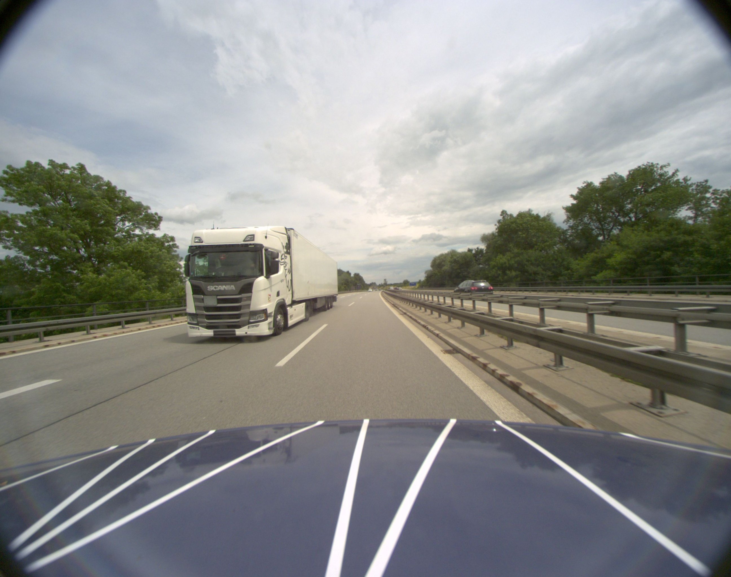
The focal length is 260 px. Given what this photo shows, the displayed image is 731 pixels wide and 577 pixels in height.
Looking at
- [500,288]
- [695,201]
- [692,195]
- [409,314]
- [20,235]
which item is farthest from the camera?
[692,195]

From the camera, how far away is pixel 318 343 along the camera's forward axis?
25.8 feet

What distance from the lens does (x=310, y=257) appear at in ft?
42.9

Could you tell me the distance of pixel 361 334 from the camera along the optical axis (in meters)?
9.30

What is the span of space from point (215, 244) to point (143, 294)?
65.8ft

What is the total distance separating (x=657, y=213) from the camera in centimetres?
4536

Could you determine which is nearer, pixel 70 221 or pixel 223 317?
pixel 223 317

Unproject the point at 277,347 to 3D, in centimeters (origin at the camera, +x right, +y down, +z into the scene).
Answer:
(-262, 163, 748)

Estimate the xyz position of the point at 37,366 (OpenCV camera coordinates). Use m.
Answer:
(-7.71, 1.77, 6.01)

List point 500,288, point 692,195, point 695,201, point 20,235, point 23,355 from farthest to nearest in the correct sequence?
point 692,195, point 695,201, point 20,235, point 500,288, point 23,355

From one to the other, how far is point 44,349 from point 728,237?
37080 millimetres

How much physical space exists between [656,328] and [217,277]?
10734mm

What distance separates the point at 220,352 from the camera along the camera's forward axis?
7061 mm

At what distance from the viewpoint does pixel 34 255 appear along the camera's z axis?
827 inches

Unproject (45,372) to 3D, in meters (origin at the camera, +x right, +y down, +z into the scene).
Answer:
(-6.93, 1.75, 5.53)

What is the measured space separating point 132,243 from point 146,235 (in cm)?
236

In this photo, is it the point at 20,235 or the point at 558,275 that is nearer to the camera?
the point at 20,235

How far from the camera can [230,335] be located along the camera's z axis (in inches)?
298

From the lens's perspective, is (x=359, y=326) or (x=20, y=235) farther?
(x=20, y=235)

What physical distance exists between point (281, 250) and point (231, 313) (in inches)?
113

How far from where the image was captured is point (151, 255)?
2518 centimetres

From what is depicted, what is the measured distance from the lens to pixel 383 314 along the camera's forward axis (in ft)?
49.1

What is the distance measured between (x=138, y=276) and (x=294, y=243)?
21067 mm
